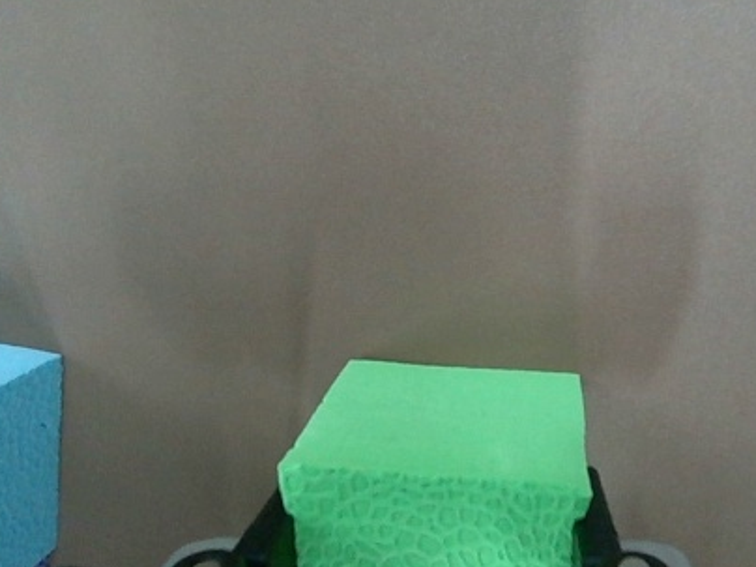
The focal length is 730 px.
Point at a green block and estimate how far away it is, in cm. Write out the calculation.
Pixel: (436, 481)
Edge pixels: (296, 528), (571, 535)
Span in the image = sqrt((571 - 296)**2 + (535 - 528)**2) = 275 px
Physical span ~ 5.1 cm
Depth = focal length * physical span / span in the image = 730 * 5.1 / 275 = 13.5 cm
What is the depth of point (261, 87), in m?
0.181
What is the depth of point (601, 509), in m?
0.138
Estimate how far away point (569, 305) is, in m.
0.184
